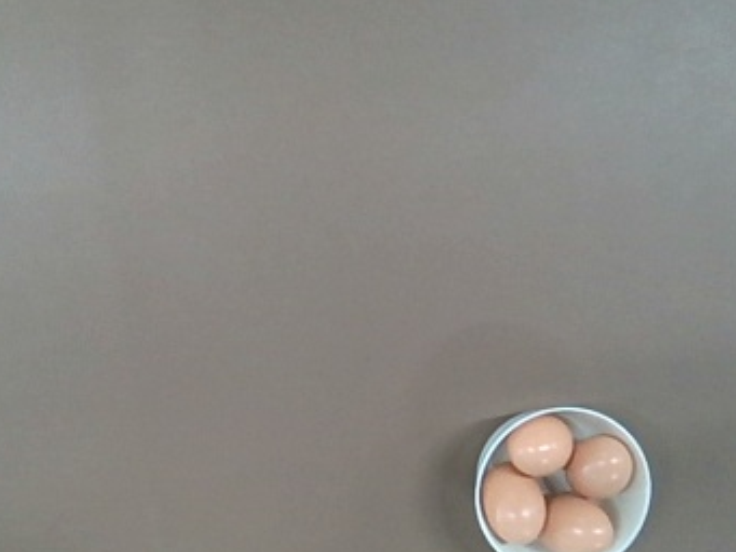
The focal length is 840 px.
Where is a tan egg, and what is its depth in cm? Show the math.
Position in the image: (512, 499)
Endpoints: (513, 471), (513, 542)
Size in pixels = 542 − 471 = 71 px
Actual size ≈ 4.7 cm
Depth = focal length × actual size / size in pixels = 840 × 4.7 / 71 = 55.6 cm
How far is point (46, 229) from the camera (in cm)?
58.3
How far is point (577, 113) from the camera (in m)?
0.576
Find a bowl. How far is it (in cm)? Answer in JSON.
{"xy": [629, 509], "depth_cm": 57.1}
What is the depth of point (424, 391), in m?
0.596
